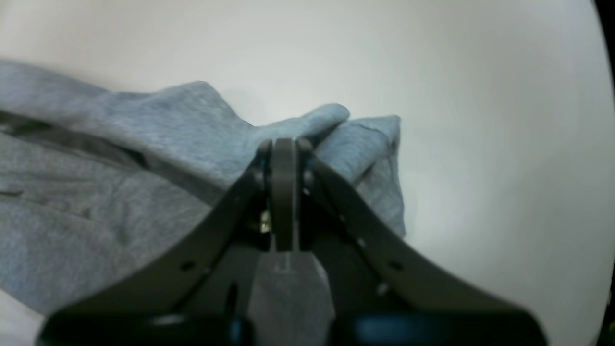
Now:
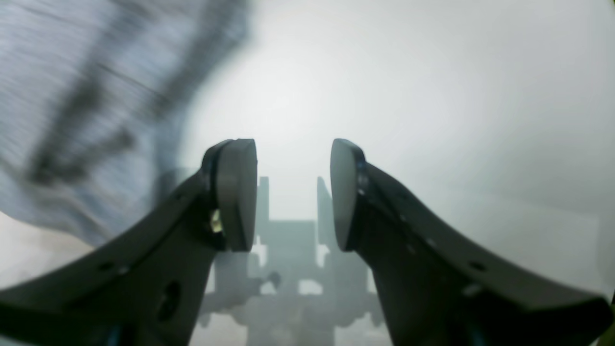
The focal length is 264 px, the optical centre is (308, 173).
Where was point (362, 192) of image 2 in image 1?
on the gripper
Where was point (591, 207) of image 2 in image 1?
out of view
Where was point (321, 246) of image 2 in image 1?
out of view
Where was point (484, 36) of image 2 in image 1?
[479, 218]
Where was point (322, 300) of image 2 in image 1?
out of view
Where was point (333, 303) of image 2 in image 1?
out of view
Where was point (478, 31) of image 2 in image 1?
[474, 214]
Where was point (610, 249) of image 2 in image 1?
out of view
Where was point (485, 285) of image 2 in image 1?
on the gripper
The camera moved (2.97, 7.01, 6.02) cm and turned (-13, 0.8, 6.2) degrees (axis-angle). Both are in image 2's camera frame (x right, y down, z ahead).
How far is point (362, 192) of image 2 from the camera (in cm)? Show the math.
Same point in image 1: it moves with the camera, so can't triangulate
Depth by eye ≈ 8.3 cm
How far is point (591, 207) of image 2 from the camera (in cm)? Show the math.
Same point in image 1: out of view, so can't triangulate
Depth by eye ≈ 21.0 cm
